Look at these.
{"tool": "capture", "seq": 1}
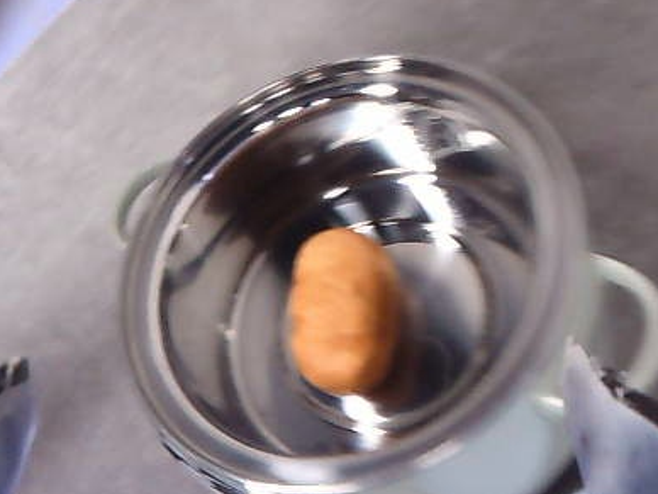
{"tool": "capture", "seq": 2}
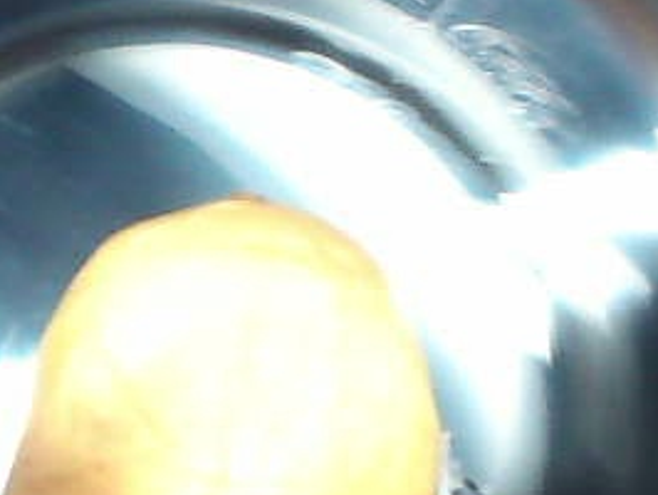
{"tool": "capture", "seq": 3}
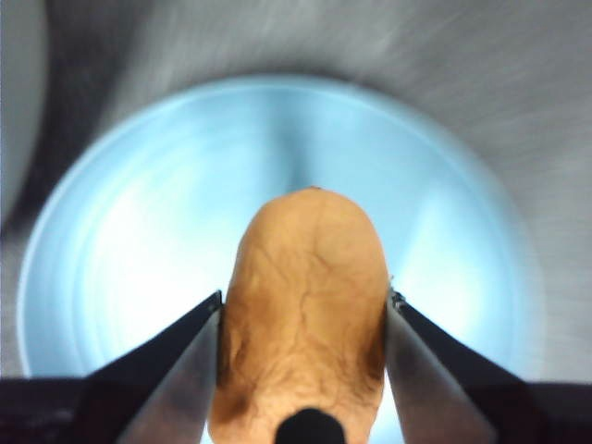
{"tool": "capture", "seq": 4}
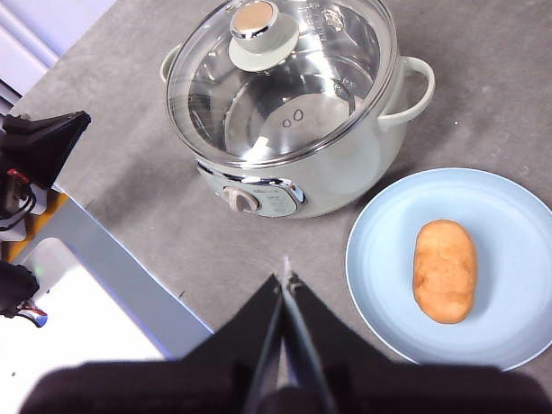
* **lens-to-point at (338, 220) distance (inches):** 18.0
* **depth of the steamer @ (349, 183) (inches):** 15.8
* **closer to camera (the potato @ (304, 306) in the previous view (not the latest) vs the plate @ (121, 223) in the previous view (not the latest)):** potato
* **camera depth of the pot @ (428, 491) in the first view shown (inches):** 13.0
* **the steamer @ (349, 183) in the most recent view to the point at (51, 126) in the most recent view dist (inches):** 11.8
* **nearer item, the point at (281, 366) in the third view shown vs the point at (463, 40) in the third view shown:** point at (281, 366) in the third view shown
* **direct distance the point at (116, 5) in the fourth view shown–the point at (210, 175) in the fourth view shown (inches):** 22.9
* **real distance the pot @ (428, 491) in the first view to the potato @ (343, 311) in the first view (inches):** 3.8
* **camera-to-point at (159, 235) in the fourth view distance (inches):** 20.8
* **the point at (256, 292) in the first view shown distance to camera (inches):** 18.3
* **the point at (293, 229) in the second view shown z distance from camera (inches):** 4.5
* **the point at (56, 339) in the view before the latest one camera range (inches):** 6.5
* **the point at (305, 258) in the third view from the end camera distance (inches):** 4.4
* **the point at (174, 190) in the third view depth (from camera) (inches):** 6.6
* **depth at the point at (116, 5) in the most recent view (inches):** 31.2
